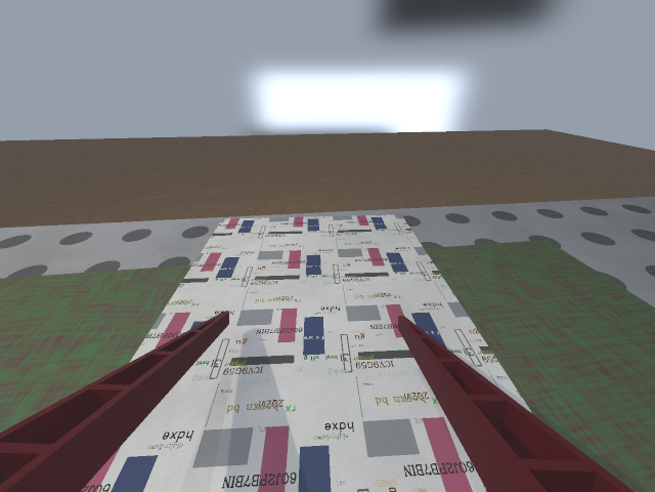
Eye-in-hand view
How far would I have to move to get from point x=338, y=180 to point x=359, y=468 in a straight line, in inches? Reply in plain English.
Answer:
The real-world distance between point x=338, y=180 and point x=359, y=468 is approximately 91.0 inches.
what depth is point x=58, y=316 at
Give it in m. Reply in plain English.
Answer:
Point x=58, y=316 has a depth from the camera of 0.175 metres.
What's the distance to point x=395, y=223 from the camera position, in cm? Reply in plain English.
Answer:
Relative to the camera, point x=395, y=223 sits at a depth of 28.6 centimetres.
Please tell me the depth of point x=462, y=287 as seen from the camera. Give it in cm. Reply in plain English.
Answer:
The depth of point x=462, y=287 is 19.9 centimetres.
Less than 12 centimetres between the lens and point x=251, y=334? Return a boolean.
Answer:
False
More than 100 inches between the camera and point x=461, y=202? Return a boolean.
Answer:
False
